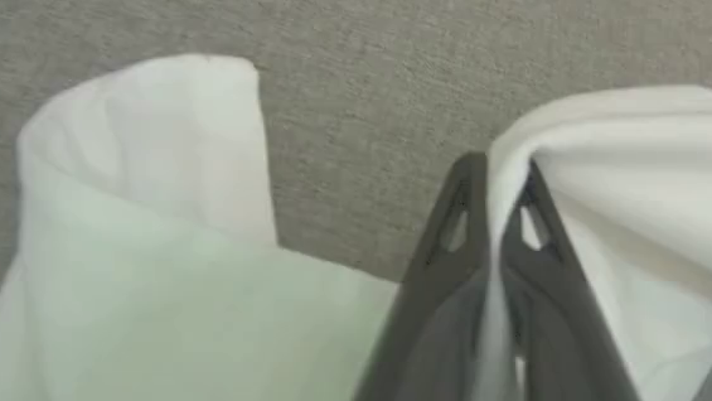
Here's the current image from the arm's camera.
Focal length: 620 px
- Can you tell me which is farther away, the spot at (384, 242) or the spot at (430, 1)?
= spot at (430, 1)
- closer one? the spot at (478, 9) / the spot at (4, 228)
= spot at (4, 228)
- Depth reading at the spot at (534, 88)? [inches] Just the number.
= 6.6
- Less than 10 inches between the lens and the spot at (169, 76)? Write 1 for yes and 0 for no.
= 1
- In this picture, how far from the camera is the spot at (406, 44)? [inches] Just the number.
= 6.7
- how far the spot at (478, 9) from the spot at (169, 76)
[inches] Just the number.
= 3.4
